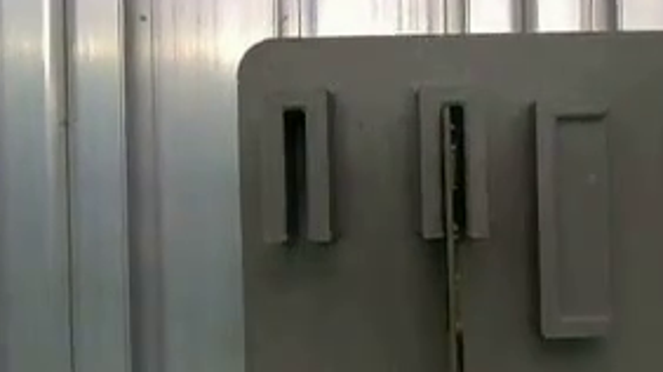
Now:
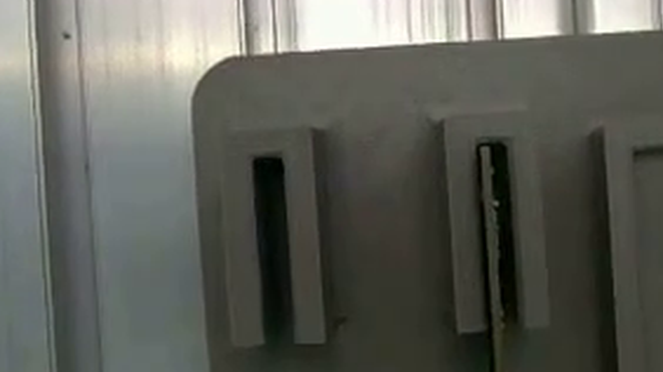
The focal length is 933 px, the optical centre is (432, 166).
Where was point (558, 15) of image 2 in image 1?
[511, 17]
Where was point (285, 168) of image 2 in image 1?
[306, 119]
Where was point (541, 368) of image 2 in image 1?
[486, 276]
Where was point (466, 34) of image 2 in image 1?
[442, 28]
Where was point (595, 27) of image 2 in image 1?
[538, 26]
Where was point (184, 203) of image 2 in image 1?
[228, 146]
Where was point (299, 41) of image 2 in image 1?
[318, 29]
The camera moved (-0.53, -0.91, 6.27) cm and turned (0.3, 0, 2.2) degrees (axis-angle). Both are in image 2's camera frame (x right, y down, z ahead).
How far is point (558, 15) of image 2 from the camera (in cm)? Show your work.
In image 1: (511, 17)
Lens distortion: small
Without the rotation = (511, 17) rotated by (-0.3, 0, -2.2) degrees = (505, 19)
Shift in x = 505 - 558 = -53 px
Pixels from centre = 505 - 432 = 73 px
Depth = (focal length * move right - pixels from centre * move ahead) / shift = (933 * (-0.53) - 73 * 6.27) / (-53) = (-494.49 - 457.71) / (-53) = -952.2 / (-53) = 18.0 cm
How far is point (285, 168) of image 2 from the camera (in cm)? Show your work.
In image 1: (306, 119)
Lens distortion: small
Without the rotation = (306, 119) rotated by (-0.3, 0, -2.2) degrees = (304, 129)
Shift in y = 129 - 168 = -39 px
Pixels from centre = 129 - 166 = -37 px
Depth = (focal length * move down - pixels from centre * move ahead) / shift = (933 * (-0.91) - (-37) * 6.27) / (-39) = (-849.03 - (-231.99)) / (-39) = -617.04 / (-39) = 15.8 cm
